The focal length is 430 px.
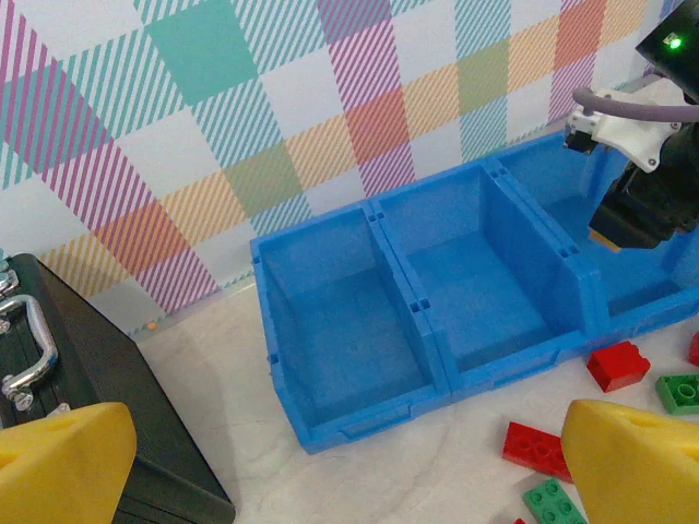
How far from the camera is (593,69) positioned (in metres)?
0.704

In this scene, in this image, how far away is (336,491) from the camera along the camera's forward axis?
422 mm

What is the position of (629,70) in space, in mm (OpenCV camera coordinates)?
(501, -338, 742)

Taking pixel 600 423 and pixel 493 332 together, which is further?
pixel 493 332

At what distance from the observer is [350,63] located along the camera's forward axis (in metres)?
0.524

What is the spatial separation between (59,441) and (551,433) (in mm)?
443

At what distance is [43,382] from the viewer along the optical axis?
1.029 ft

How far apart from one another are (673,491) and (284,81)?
519 millimetres

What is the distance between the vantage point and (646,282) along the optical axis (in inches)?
19.19

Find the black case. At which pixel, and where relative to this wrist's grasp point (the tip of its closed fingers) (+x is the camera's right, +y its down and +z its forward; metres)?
(104, 355), offset (-0.229, 0.052, 0.313)

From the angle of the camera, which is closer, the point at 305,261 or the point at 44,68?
the point at 44,68

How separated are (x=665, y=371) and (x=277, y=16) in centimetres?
54.4

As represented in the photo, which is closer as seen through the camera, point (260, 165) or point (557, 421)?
point (557, 421)

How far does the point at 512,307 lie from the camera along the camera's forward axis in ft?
1.654

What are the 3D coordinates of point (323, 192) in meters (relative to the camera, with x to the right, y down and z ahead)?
(-0.029, -0.103, 0.627)

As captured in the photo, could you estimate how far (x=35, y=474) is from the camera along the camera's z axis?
0.065m

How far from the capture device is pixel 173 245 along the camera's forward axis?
574 millimetres

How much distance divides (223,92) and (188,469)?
39.0 cm
